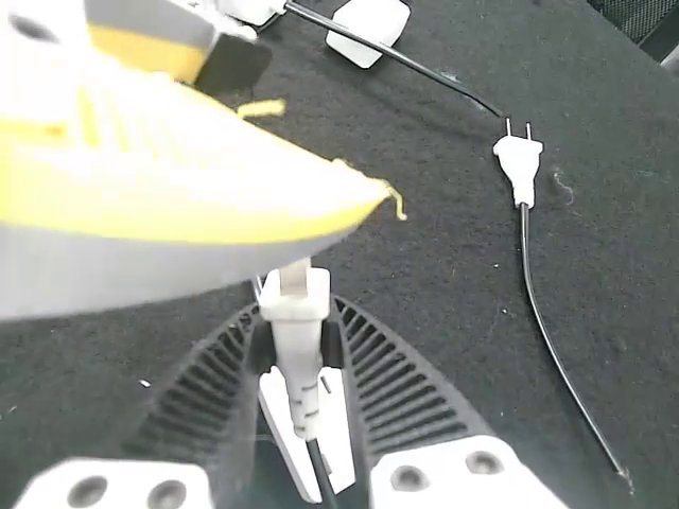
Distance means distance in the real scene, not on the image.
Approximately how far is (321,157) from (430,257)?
0.072m

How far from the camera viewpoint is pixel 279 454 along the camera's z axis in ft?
0.561

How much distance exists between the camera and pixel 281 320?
114 millimetres

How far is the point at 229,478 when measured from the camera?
82mm

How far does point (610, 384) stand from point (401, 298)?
0.103 metres

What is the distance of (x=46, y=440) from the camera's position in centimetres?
15.6

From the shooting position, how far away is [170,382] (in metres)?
0.092

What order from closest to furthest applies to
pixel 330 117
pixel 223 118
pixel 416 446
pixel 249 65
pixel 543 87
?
pixel 223 118 < pixel 416 446 < pixel 249 65 < pixel 330 117 < pixel 543 87

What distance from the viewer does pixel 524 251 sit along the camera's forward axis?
239 millimetres

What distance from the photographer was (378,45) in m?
0.259

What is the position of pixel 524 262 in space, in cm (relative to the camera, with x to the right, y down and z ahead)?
(9.4, 0.7, 23.7)

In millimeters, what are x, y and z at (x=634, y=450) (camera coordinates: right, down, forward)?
(128, 86, 205)

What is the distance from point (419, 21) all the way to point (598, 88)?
130 mm

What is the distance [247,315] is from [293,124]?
14.9 cm

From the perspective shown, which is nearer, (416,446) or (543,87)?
(416,446)

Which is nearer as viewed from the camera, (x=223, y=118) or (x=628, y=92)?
(x=223, y=118)

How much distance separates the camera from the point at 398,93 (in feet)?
0.899

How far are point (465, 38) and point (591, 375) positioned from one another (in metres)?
0.219

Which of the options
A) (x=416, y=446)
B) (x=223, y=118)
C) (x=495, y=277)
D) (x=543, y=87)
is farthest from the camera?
(x=543, y=87)

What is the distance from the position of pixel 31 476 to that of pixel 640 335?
0.259 m

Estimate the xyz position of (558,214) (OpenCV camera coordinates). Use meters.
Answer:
(0.121, -0.018, 0.260)

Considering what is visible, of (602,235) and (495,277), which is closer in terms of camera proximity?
(495,277)

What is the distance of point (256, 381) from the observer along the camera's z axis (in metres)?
0.105
